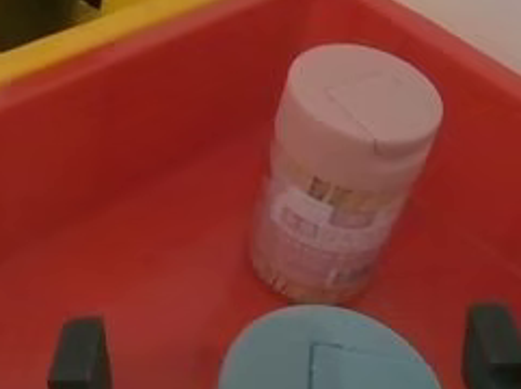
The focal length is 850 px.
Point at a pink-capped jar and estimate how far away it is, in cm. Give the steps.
Location: (362, 111)
Endpoints: (272, 157), (407, 195)
Span in the image = √((407 - 272)² + (195 - 157)²) = 140 px
Real span ≈ 4.4 cm
Distance = focal length × real span / span in the image = 850 × 4.4 / 140 = 26.7 cm
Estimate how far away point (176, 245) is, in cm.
30.8
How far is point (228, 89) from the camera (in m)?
0.332
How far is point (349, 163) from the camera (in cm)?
25.2
